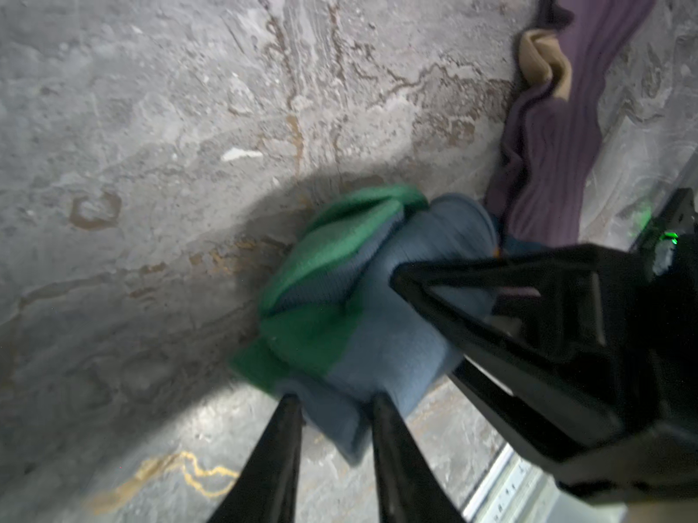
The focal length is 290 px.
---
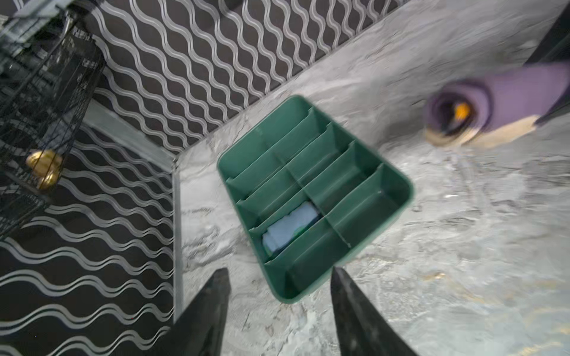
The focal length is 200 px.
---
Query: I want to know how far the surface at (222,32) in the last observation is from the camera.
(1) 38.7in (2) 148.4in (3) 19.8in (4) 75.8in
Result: (3)
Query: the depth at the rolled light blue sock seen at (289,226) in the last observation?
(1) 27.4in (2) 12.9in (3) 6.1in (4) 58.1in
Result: (2)
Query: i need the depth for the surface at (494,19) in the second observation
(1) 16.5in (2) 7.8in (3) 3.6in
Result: (1)
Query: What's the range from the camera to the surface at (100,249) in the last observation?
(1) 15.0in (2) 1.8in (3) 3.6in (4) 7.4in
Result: (1)
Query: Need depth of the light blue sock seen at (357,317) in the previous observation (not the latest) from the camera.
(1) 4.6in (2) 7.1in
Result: (1)
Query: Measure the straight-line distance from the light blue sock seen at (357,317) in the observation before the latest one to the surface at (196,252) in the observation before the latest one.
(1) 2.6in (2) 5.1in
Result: (1)
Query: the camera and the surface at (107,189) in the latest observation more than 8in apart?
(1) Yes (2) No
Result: (1)
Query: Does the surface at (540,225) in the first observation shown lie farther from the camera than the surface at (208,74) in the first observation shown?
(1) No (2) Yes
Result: (2)
